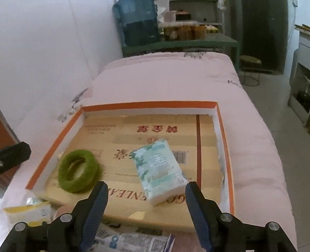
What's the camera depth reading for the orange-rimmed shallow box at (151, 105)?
The orange-rimmed shallow box at (151, 105) is at a depth of 33.2 cm.
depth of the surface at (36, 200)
Seen from the camera, the surface at (36, 200) lies at a depth of 18.5 cm.
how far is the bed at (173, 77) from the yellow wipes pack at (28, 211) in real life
Straight-line distance, the yellow wipes pack at (28, 211) to the bed at (173, 77): 48.7 cm.
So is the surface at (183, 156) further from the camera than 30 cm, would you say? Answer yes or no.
No
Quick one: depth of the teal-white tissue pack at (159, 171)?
The distance from the camera to the teal-white tissue pack at (159, 171) is 19.8 cm.
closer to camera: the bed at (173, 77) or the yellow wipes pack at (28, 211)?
Between the bed at (173, 77) and the yellow wipes pack at (28, 211), the one that comes first in depth is the yellow wipes pack.
